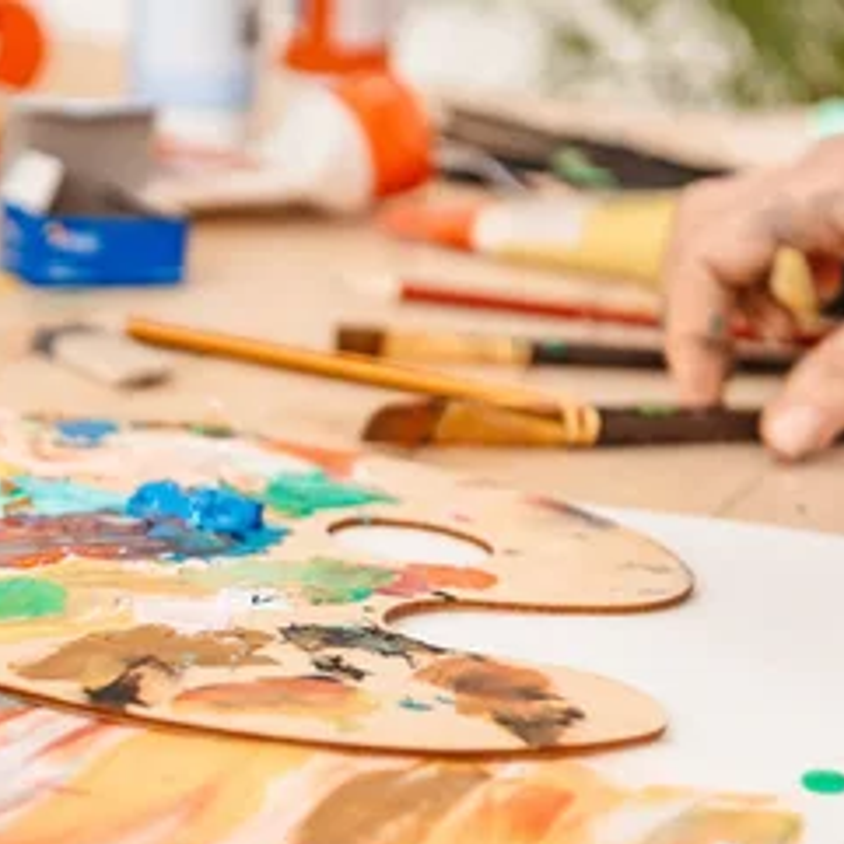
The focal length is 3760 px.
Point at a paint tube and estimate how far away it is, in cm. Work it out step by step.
Location: (590, 239)
Edge pixels: (386, 211), (842, 274)
Size in the image = √((842 - 386)² + (274 - 211)²) = 460 px
True size ≈ 17.0 cm
Depth = focal length · true size / size in the image = 3760 · 17.0 / 460 = 139.0 cm
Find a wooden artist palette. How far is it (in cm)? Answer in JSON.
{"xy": [152, 569], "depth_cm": 100.3}
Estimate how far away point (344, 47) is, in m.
1.710
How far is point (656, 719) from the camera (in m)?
0.933
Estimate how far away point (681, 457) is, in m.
1.155
